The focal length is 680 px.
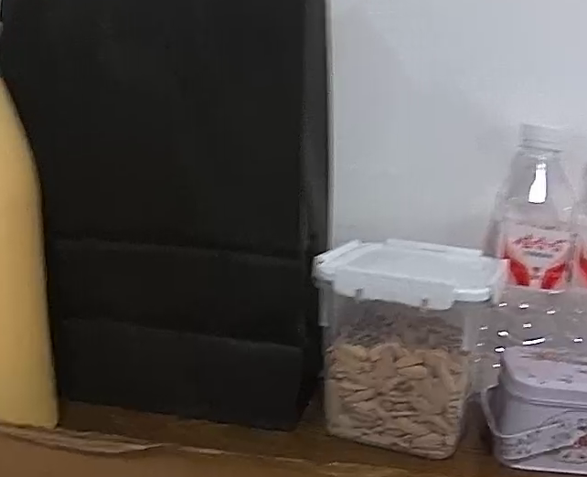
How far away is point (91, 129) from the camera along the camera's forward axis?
485mm

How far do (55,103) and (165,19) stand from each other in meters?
0.109

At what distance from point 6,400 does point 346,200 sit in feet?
1.014

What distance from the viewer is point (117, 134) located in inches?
18.93

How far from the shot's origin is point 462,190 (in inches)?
21.31

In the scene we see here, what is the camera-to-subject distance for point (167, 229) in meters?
0.479

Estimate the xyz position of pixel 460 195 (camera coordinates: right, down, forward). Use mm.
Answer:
(135, -38, 542)

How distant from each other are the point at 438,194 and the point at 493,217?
0.048 m

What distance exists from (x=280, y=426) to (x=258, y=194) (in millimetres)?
166

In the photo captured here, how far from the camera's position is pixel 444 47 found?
1.718ft

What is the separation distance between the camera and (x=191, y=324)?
1.584 feet

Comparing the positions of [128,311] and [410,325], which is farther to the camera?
[128,311]

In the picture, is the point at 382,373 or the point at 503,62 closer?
the point at 382,373

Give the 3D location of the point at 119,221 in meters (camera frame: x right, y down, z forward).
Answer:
(-0.127, -0.014, 0.489)

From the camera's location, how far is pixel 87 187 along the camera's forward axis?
19.39 inches

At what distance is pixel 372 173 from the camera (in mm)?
554

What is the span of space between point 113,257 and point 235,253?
0.096 m

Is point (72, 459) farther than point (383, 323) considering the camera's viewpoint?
No

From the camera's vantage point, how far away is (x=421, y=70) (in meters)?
0.530

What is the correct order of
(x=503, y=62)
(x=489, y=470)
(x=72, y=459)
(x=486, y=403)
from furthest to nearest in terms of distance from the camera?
(x=503, y=62), (x=486, y=403), (x=489, y=470), (x=72, y=459)

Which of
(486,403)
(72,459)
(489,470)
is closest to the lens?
(72,459)

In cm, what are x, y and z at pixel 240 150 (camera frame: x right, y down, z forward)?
(-3.4, -5.9, 45.3)

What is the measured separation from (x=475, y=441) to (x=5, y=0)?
1.613ft
